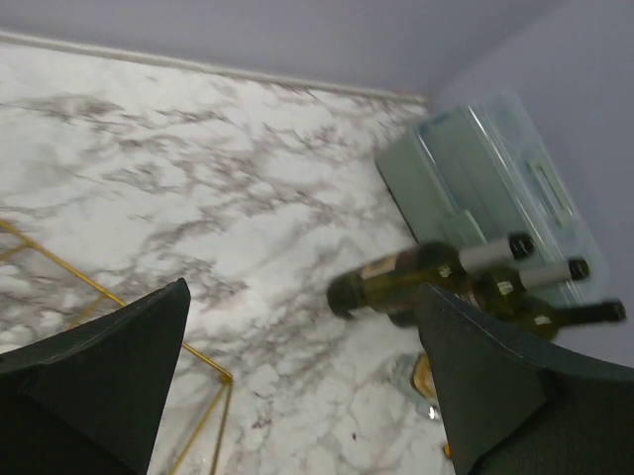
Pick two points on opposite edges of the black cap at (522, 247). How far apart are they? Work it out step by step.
True size ≈ 2.5 cm
Opposite edges: (517, 233), (526, 257)
Size in the image = sqrt((526 - 517)^2 + (257 - 233)^2) = 26 px
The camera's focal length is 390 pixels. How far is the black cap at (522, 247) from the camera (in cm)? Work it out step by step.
Depth = focal length * true size / size in the image = 390 * 2.5 / 26 = 37.5 cm
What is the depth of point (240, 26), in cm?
54.2
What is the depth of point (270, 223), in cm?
56.5
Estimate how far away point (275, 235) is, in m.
0.564
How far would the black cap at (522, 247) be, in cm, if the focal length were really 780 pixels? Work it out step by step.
Depth = focal length * true size / size in the image = 780 * 2.5 / 26 = 75.0 cm
